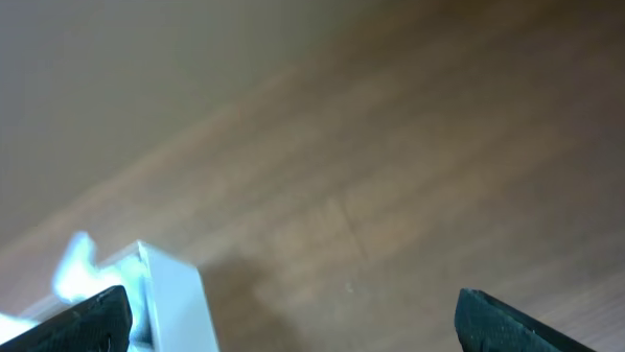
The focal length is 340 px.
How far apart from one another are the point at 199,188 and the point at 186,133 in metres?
0.14

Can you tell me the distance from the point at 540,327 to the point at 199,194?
50.2 centimetres

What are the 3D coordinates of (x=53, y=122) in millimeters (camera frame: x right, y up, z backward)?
(-394, 81, -500)

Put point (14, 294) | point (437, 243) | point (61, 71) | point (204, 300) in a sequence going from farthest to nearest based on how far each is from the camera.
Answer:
1. point (14, 294)
2. point (61, 71)
3. point (204, 300)
4. point (437, 243)

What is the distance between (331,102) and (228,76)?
0.19 m

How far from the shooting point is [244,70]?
575mm

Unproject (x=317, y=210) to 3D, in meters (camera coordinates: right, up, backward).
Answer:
(0.006, -0.044, -0.435)

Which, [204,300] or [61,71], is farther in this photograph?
[61,71]

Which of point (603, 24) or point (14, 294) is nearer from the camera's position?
point (603, 24)

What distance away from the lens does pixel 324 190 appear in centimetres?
44.7

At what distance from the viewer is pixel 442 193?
391 millimetres

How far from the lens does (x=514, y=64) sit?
1.473ft

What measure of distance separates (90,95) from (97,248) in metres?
0.24

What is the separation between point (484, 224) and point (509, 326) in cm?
31.6

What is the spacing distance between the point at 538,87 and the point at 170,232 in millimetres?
532

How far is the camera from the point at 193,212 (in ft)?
1.66

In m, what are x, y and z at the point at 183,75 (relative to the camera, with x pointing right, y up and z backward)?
(-0.207, 0.161, -0.536)

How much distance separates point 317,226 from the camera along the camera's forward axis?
1.390ft

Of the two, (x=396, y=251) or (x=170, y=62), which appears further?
(x=170, y=62)

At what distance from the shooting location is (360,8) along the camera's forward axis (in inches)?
22.91

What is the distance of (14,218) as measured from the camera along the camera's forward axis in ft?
1.91

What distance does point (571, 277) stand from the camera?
1.017ft

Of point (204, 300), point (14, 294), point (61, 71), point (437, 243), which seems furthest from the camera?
point (14, 294)
